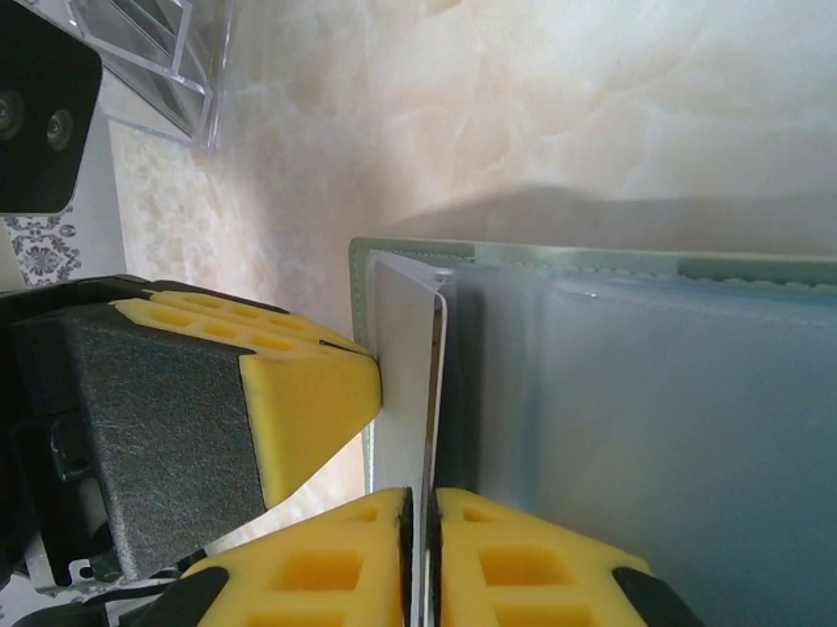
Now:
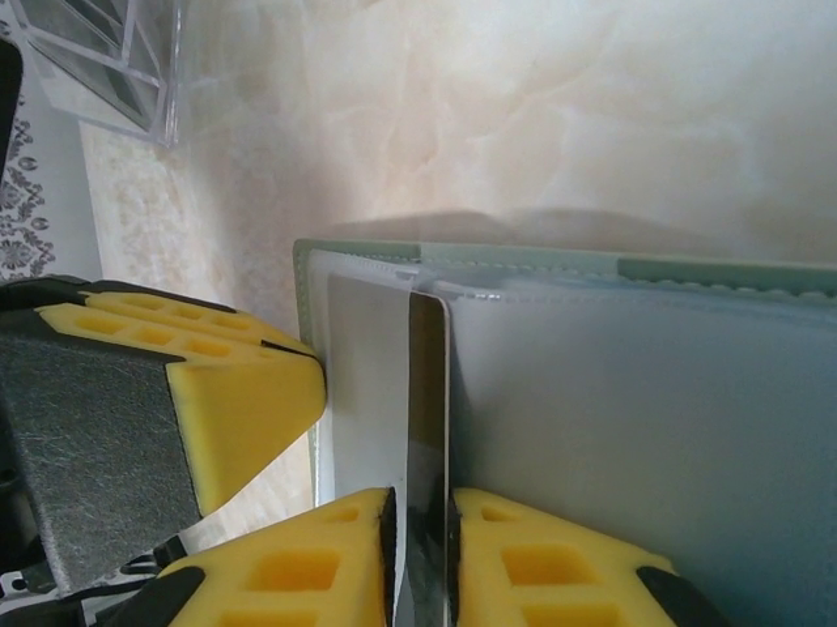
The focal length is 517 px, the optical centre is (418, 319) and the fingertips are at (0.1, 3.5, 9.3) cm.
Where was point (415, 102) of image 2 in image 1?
[486, 103]
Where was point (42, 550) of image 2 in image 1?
[110, 539]
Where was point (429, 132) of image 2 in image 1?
[501, 131]
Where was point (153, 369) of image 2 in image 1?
[227, 360]
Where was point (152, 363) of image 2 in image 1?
[226, 355]
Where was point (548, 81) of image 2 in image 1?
[632, 80]
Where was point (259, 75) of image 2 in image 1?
[315, 80]
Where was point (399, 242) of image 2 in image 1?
[457, 241]
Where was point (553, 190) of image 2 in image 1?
[634, 182]
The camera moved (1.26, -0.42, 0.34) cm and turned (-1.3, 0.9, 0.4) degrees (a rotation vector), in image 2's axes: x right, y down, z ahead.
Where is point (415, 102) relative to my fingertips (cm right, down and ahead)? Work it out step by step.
Match in image 1: (486, 103)
Lens distortion: small
Corrected for the turn = (486, 103) rotated by (1.3, -0.9, -0.4) degrees = (477, 89)
Shift in x = 477 − 415 = 62 px
Pixels from centre = 477 − 418 = 59 px
Depth = (focal length × move right − pixels from centre × move ahead) ÷ shift = (517 × 1.26 − 59 × 0.34) ÷ 62 = (651.42 − 20.06) ÷ 62 = 631.36 ÷ 62 = 10.2 cm
Right of the camera = (x − centre x) × depth ÷ focal length = (415 − 418) × 10.2 ÷ 517 = -0.1 cm
Down from the camera = (y − centre y) × depth ÷ focal length = (102 − 319) × 10.2 ÷ 517 = -4.3 cm
Offset = (right, down, depth) − fingertips = (-0.1, -4.3, 10.2) − (0.1, 3.5, 9.3) = (-0.2, -7.8, 0.9) cm
If I closed now, would that point be between the fingertips? no
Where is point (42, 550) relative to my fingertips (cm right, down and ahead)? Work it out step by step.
Match in image 1: (110, 539)
Lens distortion: small
Corrected for the turn = (110, 539) rotated by (1.3, -0.9, -0.4) degrees = (103, 529)
Shift in x = 103 − 42 = 61 px
Pixels from centre = 103 − 418 = -315 px
Depth = (focal length × move right − pixels from centre × move ahead) ÷ shift = (517 × 1.26 − (-315) × 0.34) ÷ 61 = (651.42 − (-107.1)) ÷ 61 = 758.52 ÷ 61 = 12.4 cm
Right of the camera ≈ -9.2 cm
Down from the camera ≈ 5.6 cm
Offset = (right, down, depth) − fingertips = (-9.2, 5.6, 12.4) − (0.1, 3.5, 9.3) = (-9.3, 2.1, 3.1) cm
If I closed now, would that point be between the fingertips? no
